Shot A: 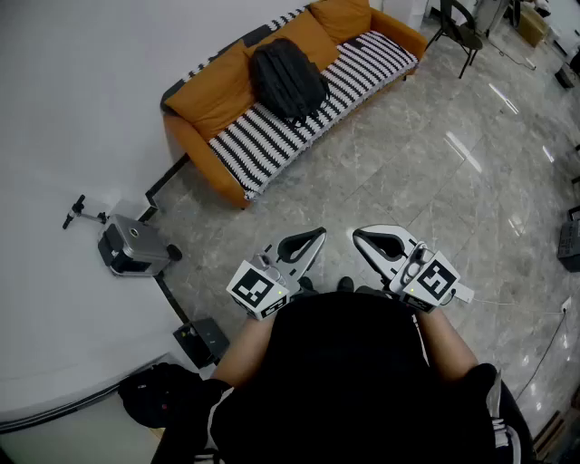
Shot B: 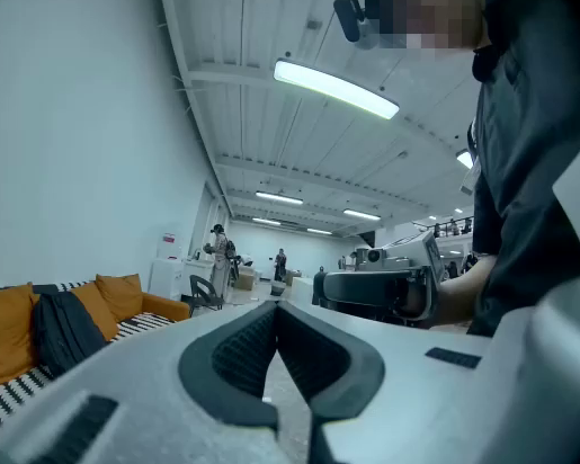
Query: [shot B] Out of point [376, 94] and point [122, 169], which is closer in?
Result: point [122, 169]
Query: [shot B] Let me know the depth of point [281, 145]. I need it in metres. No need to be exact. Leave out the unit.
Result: 2.5
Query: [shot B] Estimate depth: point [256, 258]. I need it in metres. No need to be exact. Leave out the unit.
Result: 4.6
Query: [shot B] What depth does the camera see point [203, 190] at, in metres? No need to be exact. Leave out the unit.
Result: 3.4
